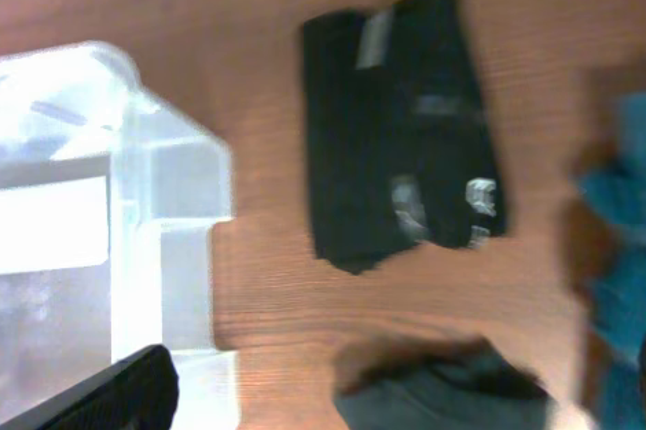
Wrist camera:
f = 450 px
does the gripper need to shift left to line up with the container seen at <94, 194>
Yes
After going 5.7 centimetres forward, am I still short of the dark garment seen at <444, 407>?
Yes
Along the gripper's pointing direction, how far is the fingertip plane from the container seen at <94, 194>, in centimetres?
28.0
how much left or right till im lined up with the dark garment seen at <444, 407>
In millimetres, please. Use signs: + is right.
37
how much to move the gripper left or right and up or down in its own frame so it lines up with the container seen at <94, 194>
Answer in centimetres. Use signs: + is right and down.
-25.7, 7.9
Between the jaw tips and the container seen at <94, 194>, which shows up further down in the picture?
The jaw tips
